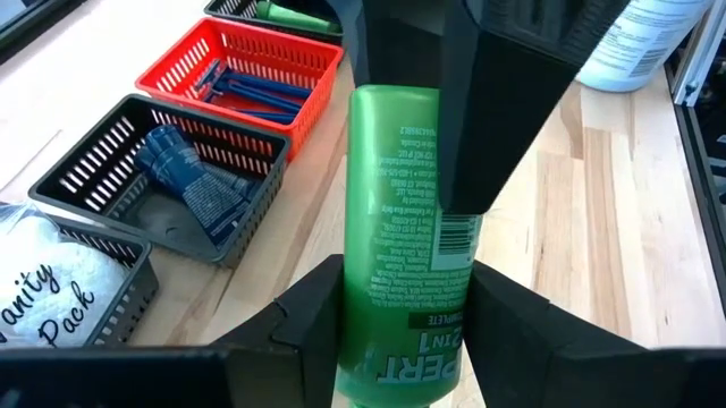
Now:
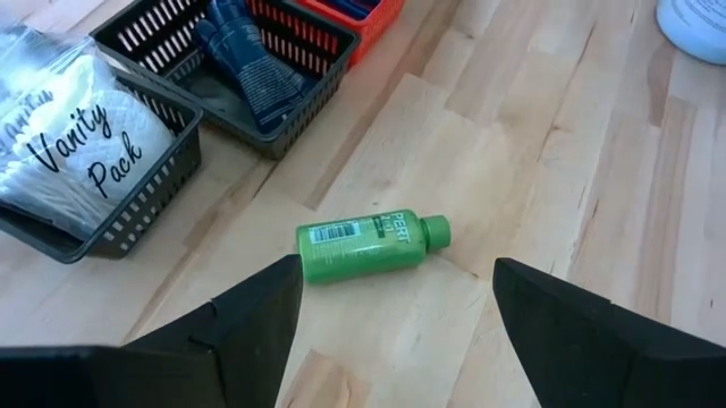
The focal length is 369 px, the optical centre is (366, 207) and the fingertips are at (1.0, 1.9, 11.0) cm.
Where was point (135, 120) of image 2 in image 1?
[83, 266]
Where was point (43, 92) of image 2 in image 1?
out of view
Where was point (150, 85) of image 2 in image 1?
[94, 228]
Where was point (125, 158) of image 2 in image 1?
[77, 306]
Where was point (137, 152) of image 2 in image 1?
[89, 297]
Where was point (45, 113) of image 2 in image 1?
out of view
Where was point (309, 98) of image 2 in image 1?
[256, 199]
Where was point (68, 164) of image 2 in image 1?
[16, 331]
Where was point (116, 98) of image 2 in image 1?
[61, 251]
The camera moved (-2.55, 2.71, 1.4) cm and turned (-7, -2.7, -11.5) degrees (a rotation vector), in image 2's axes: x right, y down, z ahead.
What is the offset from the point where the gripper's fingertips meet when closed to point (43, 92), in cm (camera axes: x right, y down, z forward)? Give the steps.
In image 1: out of view, so can't triangulate
Depth ≈ 21.0 cm
Right of the camera ≈ -18.6 cm
Down from the camera ≈ -6.7 cm
Offset = (right, down, depth) - fingertips = (-18.6, -6.7, 21.0) - (1.0, 1.9, 11.0) = (-19.6, -8.6, 10.0) cm
Between the fingers? no
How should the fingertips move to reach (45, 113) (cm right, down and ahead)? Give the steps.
In image 1: out of view, so can't triangulate
Depth ≈ 19.5 cm
Right of the camera ≈ -17.2 cm
Down from the camera ≈ -5.0 cm
Offset = (right, down, depth) - fingertips = (-17.2, -5.0, 19.5) - (1.0, 1.9, 11.0) = (-18.2, -6.9, 8.5) cm
Between the fingers? no
